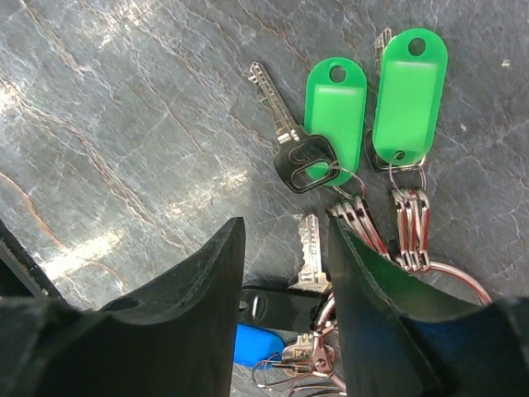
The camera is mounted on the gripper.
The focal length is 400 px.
My fingers vs the bare silver key @ 313,281: how far apart, left to right? Give it in centimetres.
Roughly 1.2 cm right.
